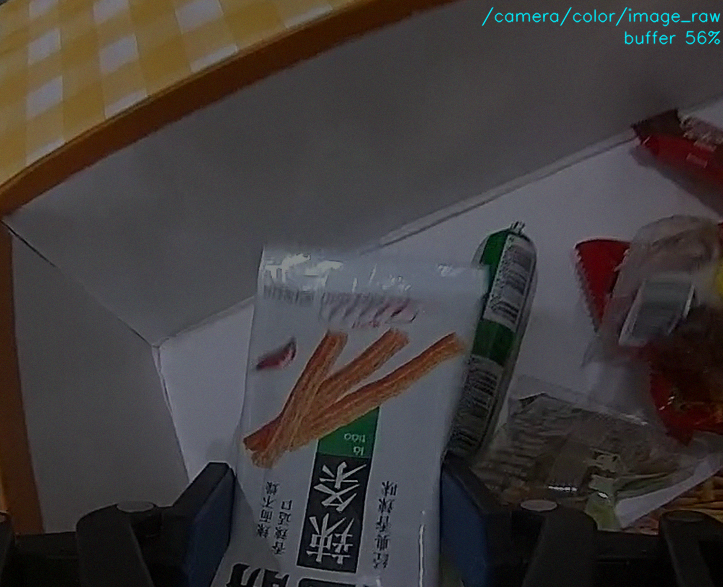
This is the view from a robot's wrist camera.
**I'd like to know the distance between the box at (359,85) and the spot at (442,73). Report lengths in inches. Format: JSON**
{"result_in": 1.1}

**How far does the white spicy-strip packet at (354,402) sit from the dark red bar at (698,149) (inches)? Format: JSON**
{"result_in": 6.9}

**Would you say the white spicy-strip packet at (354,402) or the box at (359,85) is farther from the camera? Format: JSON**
{"result": "box"}

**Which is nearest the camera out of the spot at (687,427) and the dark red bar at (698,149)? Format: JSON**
{"result": "spot at (687,427)"}

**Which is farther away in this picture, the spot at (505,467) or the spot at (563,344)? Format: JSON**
{"result": "spot at (563,344)"}

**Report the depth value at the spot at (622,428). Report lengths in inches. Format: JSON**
{"result_in": 7.2}

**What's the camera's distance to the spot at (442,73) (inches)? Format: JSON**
{"result_in": 8.0}

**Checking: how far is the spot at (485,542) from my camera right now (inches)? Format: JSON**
{"result_in": 4.2}

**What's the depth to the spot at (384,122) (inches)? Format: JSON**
{"result_in": 8.4}

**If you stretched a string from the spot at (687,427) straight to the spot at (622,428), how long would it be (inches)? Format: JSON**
{"result_in": 1.0}

